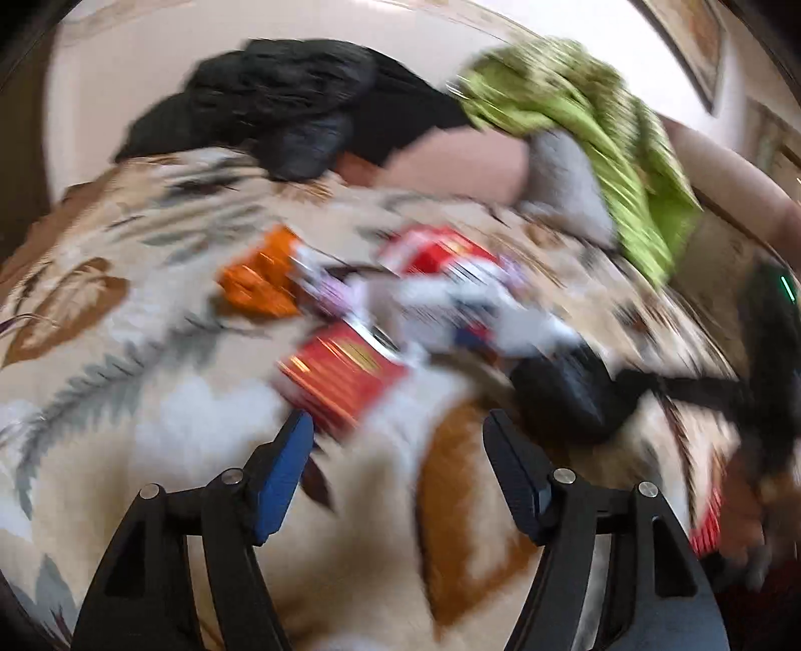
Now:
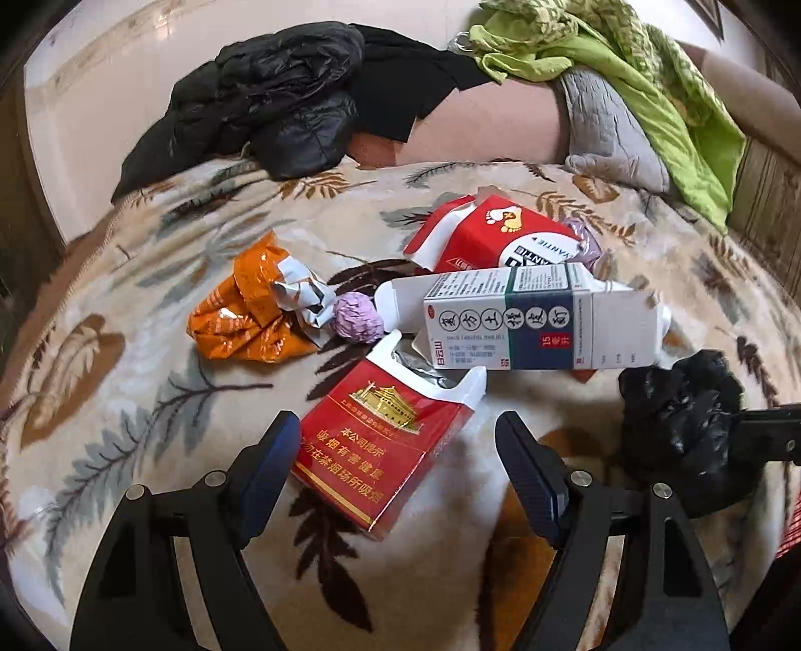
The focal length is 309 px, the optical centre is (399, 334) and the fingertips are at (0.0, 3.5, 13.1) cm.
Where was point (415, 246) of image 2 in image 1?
[383, 256]
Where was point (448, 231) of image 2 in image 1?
[411, 249]
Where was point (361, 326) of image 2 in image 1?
[340, 304]
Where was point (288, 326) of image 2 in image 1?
[289, 294]
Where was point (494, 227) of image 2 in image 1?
[446, 252]
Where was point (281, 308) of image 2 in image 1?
[289, 279]
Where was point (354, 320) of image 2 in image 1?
[336, 299]
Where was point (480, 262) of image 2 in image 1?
[431, 274]
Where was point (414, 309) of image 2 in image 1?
[381, 299]
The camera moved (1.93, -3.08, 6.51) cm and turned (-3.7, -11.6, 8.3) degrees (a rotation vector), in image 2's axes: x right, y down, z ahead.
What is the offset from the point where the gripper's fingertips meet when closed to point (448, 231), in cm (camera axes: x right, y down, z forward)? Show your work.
Same point in image 1: (411, 249)
Lens distortion: too large to triangulate
Depth by eye ≈ 17.9 cm
Right of the camera ≈ 3.0 cm
Down from the camera ≈ -6.3 cm
From the fingertips = (right, down, depth) - fingertips = (3.0, -6.3, 17.9) - (0.0, 3.5, 13.1) = (3.0, -9.8, 4.8) cm
Would the fingertips close on that exact spot? no
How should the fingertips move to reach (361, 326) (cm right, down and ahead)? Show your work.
Same point in image 1: (340, 304)
Lens distortion: small
With the camera's turn undone = (340, 304) rotated by (3.7, 11.6, -8.3) degrees = (398, 289)
Shift in x = 398 - 361 = 37 px
Pixels from centre = 398 - 399 = -1 px
Depth = (focal length × move right - pixels from centre × move ahead) / shift = (309 × 1.93 - (-1) × 6.51) / 37 = (596.37 - (-6.51)) / 37 = 602.88 / 37 = 16.3 cm
Right of the camera = (x - centre x) × depth / focal length = (361 - 399) × 16.3 / 309 = -2.0 cm
Down from the camera = (y - centre y) × depth / focal length = (326 - 334) × 16.3 / 309 = -0.4 cm
From the fingertips = (right, down, depth) - fingertips = (-2.0, -0.4, 16.3) - (0.0, 3.5, 13.1) = (-2.0, -3.9, 3.2) cm
Would the fingertips close on that exact spot? no
